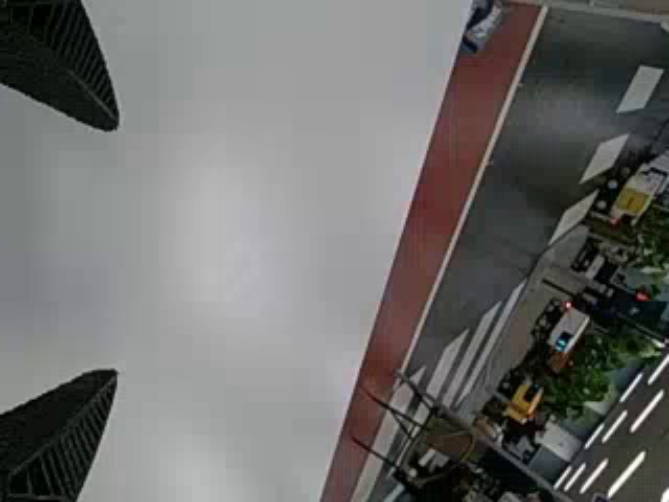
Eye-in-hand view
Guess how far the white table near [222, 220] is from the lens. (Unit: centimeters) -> 31.8
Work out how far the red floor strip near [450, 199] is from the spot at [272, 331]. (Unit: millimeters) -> 2671
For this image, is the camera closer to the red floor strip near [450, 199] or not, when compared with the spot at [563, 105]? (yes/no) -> Yes
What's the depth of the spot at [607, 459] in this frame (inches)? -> 360.4
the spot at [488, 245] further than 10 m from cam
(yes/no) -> No
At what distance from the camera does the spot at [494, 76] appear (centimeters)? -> 256.4
